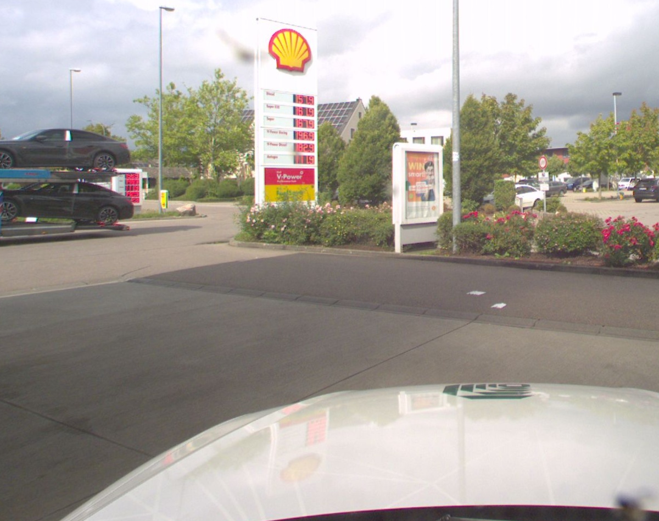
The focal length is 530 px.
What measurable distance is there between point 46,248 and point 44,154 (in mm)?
3416

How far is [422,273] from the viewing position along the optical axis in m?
9.74

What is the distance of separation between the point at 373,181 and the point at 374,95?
19.5ft

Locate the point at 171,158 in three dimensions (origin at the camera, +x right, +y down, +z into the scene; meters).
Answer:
(-22.02, -15.24, 86.35)

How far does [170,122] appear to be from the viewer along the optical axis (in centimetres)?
7503

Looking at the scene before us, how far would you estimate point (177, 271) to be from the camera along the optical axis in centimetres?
1216

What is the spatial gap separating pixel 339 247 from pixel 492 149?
48.0 ft

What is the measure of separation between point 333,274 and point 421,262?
1929mm

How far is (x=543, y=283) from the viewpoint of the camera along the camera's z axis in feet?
26.0

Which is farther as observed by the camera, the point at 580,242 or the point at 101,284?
the point at 101,284

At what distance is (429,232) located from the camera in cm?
1373

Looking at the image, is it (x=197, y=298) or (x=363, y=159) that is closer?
(x=197, y=298)

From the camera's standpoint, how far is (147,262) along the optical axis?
46.1 ft

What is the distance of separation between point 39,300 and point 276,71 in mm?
10811

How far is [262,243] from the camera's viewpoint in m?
16.0

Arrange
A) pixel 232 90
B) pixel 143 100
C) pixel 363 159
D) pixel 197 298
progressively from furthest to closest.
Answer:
pixel 143 100 → pixel 232 90 → pixel 363 159 → pixel 197 298

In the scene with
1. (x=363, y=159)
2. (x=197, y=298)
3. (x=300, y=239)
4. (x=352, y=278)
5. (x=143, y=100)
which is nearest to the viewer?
(x=197, y=298)

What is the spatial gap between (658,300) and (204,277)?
7948 mm

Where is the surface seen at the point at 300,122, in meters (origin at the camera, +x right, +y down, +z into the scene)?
(-0.91, -4.60, 18.51)

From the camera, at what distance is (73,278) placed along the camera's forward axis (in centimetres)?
1176

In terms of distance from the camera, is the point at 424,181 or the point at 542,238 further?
the point at 424,181

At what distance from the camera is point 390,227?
45.7 ft

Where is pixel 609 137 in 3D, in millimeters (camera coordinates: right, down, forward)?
(20460, -8715, 35149)
